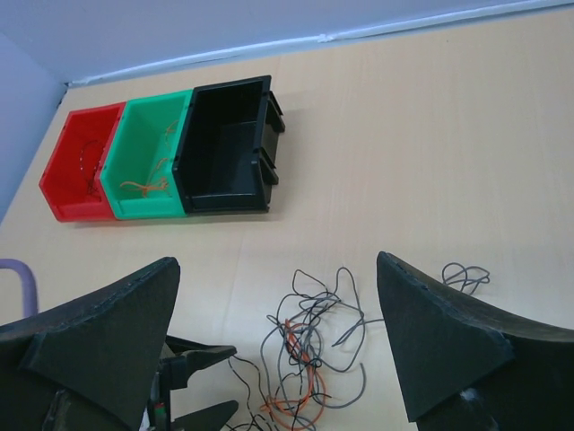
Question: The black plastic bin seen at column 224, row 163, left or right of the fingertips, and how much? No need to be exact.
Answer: Laterally, the black plastic bin seen at column 224, row 163 lies away from the gripper tips by 4 in to the left.

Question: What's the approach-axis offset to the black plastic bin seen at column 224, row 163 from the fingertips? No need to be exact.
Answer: The black plastic bin seen at column 224, row 163 lies ahead of the gripper tips, along the gripper axis, by 13 in.

